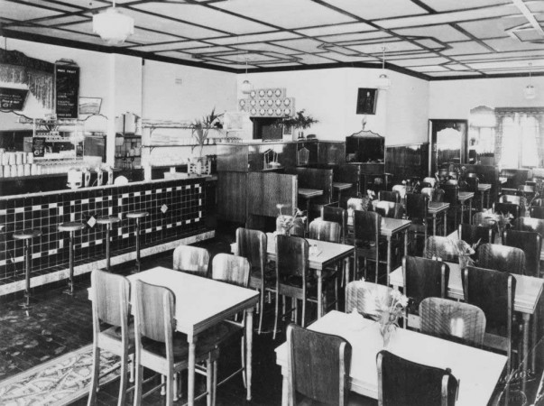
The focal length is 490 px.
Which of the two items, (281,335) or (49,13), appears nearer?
(281,335)

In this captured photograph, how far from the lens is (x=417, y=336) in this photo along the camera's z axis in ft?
9.82

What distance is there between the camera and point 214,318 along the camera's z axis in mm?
3225

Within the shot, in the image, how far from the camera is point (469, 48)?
29.5ft

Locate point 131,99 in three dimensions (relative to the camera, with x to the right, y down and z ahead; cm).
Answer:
(-283, -207, 979)

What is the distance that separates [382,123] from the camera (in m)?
11.2

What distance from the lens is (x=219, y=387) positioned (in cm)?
384

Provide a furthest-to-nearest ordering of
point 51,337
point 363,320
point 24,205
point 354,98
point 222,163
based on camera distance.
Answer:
point 354,98 > point 222,163 > point 24,205 > point 51,337 > point 363,320

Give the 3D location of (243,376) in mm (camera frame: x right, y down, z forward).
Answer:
(-230, 1385, 3889)

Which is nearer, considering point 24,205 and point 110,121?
point 24,205

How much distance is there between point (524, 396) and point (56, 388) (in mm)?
3443

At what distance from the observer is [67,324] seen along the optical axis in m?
4.95

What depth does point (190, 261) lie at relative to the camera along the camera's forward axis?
165 inches

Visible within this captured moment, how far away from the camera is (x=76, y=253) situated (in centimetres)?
657

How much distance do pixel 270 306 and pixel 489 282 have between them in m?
2.73

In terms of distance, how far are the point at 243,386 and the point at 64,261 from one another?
362cm

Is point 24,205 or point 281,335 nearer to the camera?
point 281,335

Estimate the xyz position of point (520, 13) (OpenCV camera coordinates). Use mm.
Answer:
(3184, -2428, 6234)

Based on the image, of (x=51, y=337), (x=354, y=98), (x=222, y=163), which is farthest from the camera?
(x=354, y=98)

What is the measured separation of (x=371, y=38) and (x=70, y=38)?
522 centimetres

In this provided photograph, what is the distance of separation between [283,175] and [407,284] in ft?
15.6

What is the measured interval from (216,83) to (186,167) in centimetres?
261

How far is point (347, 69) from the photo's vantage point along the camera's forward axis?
1107 cm
